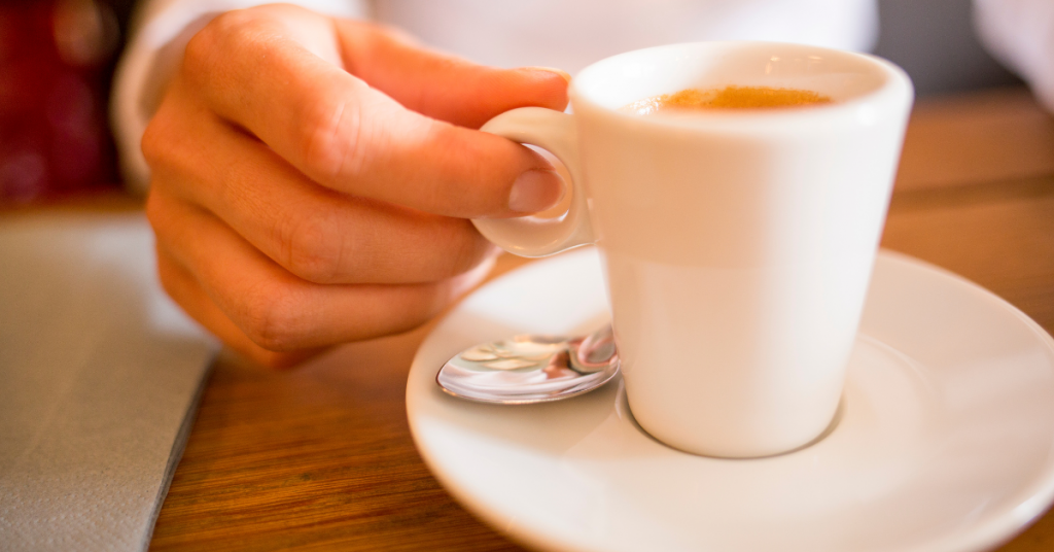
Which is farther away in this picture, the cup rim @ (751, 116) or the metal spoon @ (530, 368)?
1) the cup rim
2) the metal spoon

2

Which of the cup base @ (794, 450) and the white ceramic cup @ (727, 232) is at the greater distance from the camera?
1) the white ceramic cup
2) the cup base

2

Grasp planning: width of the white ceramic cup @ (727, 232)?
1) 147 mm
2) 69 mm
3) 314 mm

2

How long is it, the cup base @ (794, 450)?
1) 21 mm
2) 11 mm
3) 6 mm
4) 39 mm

4

